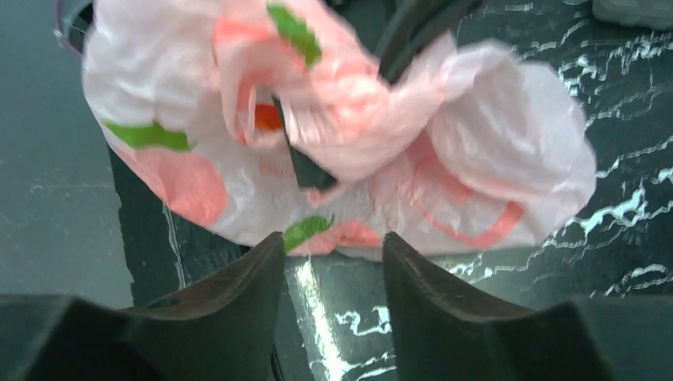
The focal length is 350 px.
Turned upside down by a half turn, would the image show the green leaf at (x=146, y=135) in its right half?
yes

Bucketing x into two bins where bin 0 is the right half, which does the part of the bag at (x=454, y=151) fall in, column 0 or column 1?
column 0

